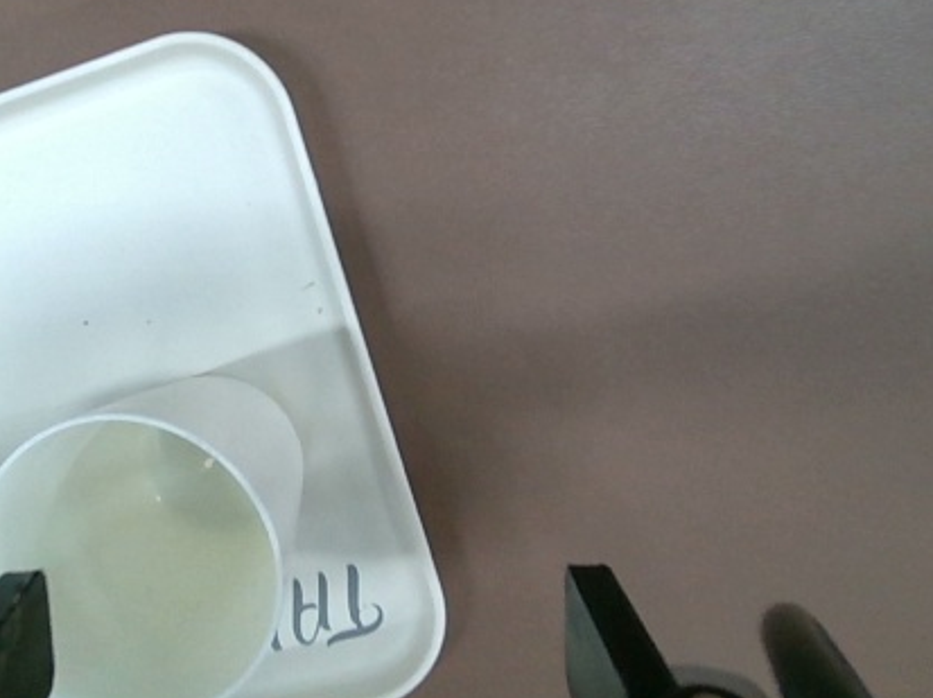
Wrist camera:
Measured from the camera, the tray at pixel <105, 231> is 28.1cm away.
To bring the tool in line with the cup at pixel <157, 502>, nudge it left.
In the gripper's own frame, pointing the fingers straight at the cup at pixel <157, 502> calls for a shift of 5.7cm to the left and 3.4cm down.
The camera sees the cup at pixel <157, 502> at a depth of 28.9cm.
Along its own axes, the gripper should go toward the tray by 7.2cm to the left and 5.6cm up.
